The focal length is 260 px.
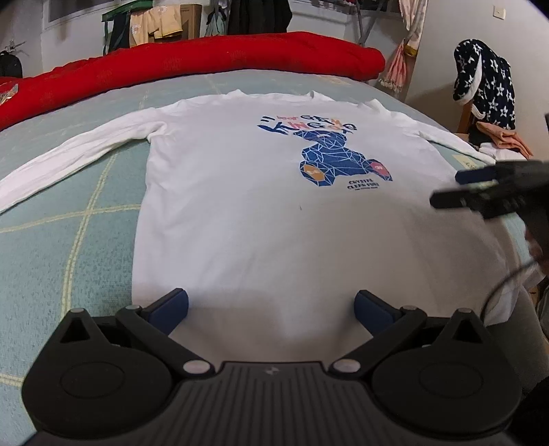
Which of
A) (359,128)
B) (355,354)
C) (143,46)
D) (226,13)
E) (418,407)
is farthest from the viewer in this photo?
(226,13)

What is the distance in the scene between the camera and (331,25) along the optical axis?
1.997 meters

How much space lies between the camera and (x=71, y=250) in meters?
0.148

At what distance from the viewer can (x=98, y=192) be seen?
0.198 meters

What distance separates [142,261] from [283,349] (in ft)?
0.332

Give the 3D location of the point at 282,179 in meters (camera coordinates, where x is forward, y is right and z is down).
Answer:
(0.225, 0.009, -0.046)

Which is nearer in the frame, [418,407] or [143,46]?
[418,407]

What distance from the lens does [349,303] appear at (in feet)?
0.476

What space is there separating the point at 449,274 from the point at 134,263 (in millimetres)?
233

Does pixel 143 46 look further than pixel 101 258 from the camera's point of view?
Yes

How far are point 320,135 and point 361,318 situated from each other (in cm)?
24.3

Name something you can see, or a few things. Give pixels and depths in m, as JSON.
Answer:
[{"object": "pale green bed", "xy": [69, 247], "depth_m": 0.150}, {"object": "red quilt", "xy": [206, 57], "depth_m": 0.598}, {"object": "white long-sleeved shirt", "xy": [240, 213], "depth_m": 0.189}]

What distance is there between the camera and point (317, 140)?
28.8cm

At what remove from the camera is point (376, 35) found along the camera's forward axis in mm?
1682

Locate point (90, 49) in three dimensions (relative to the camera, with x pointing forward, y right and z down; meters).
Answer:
(1.382, -1.604, -1.606)

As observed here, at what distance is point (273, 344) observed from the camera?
0.409 feet

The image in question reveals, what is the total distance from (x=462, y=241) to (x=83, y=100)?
0.862 m

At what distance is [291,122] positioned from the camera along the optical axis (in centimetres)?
32.7
